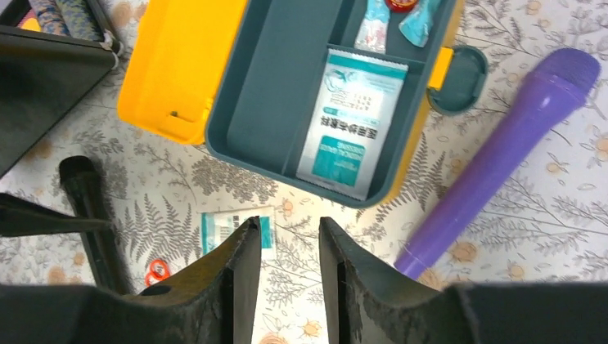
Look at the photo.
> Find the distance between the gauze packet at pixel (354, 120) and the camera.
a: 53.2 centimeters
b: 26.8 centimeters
b
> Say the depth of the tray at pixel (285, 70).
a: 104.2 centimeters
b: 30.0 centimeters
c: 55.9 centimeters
b
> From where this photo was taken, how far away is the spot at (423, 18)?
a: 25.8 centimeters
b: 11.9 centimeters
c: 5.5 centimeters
a
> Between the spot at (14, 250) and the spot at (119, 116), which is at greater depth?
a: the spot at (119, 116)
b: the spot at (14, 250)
b
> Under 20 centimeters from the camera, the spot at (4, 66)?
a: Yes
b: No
b
